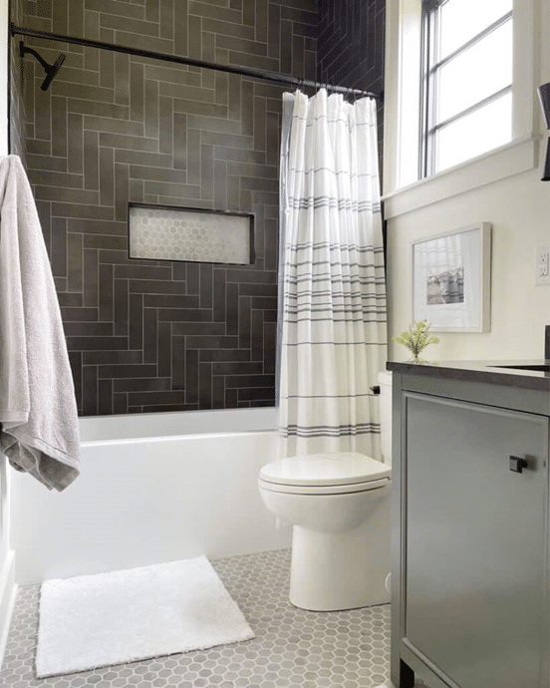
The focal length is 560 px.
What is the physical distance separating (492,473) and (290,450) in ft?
4.58

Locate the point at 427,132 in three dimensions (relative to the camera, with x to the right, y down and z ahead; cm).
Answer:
(71, -98, 257)

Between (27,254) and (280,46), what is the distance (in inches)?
97.1

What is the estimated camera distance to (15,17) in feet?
8.81

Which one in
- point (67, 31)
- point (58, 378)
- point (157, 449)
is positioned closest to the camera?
point (58, 378)

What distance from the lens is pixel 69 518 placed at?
2.23 meters

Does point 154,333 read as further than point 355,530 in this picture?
Yes

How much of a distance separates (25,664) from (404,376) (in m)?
1.40

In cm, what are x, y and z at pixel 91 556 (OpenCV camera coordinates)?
(-75, 86, 225)

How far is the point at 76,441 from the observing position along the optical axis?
185cm

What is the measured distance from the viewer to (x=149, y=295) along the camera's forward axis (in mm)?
3186

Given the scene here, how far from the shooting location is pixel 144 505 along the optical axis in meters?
2.34

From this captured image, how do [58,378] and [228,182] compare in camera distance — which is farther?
[228,182]

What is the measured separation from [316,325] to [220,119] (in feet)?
5.27

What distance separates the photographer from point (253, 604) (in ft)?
6.64

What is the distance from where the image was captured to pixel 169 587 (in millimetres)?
2137

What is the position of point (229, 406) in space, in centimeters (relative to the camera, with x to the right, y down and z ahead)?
(-27, 38, 336)

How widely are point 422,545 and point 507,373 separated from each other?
532mm

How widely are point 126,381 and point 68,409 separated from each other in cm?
129

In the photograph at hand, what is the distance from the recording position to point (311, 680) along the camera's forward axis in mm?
1573

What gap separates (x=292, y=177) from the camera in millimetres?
2465

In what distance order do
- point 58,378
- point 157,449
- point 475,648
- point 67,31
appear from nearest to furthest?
point 475,648 → point 58,378 → point 157,449 → point 67,31

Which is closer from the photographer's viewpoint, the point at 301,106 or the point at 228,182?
the point at 301,106
